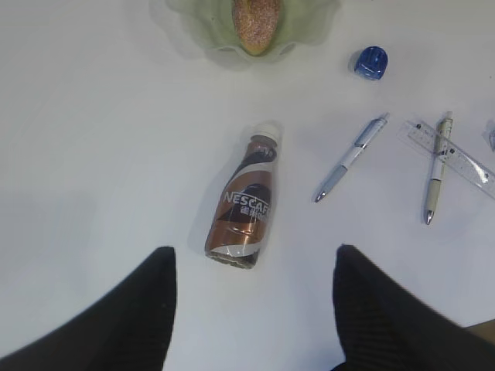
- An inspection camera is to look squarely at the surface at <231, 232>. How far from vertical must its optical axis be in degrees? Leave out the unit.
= 9
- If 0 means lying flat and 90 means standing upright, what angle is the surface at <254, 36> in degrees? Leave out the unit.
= 45
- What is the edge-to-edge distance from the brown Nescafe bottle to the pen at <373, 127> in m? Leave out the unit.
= 0.056
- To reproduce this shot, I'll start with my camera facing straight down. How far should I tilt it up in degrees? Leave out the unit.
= 14
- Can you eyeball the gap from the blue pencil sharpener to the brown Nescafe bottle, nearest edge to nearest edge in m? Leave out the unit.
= 0.127
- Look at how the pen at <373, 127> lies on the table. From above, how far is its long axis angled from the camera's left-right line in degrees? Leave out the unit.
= 50
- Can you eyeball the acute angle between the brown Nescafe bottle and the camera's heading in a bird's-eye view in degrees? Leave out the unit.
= 14
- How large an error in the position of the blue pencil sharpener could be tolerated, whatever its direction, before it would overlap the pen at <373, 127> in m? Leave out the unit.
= 0.049
